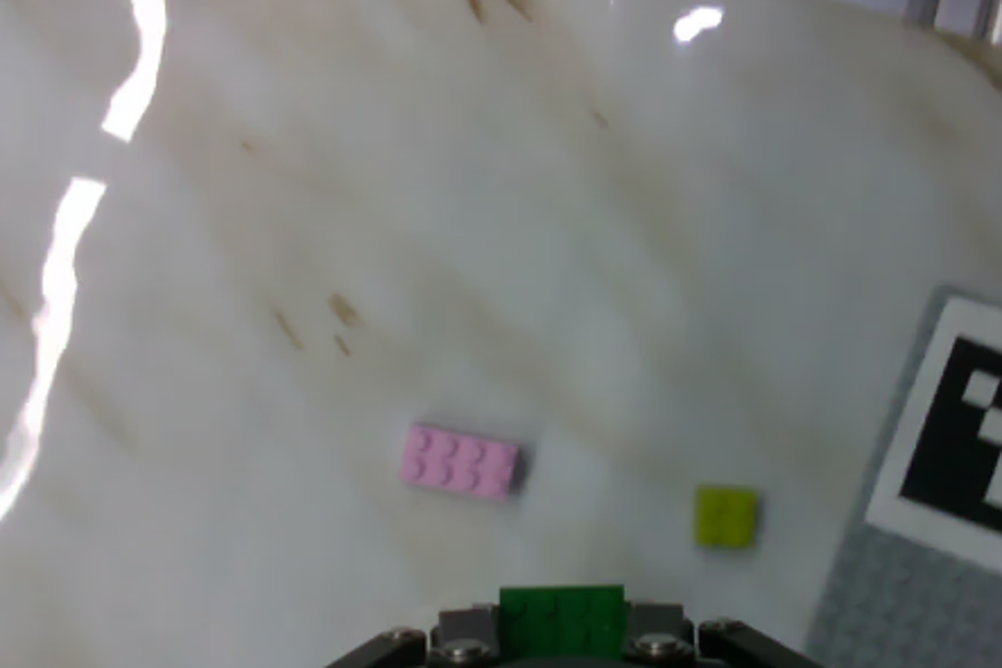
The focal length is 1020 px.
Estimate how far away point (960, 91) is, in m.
0.31
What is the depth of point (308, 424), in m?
0.30
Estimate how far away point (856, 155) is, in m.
0.31
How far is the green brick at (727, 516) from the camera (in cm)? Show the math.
True span ≈ 1.8 cm
Edge pixels: (695, 516), (756, 516)
Span in pixels = 756 − 695 = 61 px
Distance from the camera = focal length × true span / span in pixels = 1020 × 1.8 / 61 = 30.1 cm
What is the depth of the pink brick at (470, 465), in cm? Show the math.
True span ≈ 3.2 cm
Edge pixels: (406, 452), (513, 474)
Span in pixels = √((513 − 406)² + (474 − 452)²) = 109 px
Distance from the camera = focal length × true span / span in pixels = 1020 × 3.2 / 109 = 29.9 cm
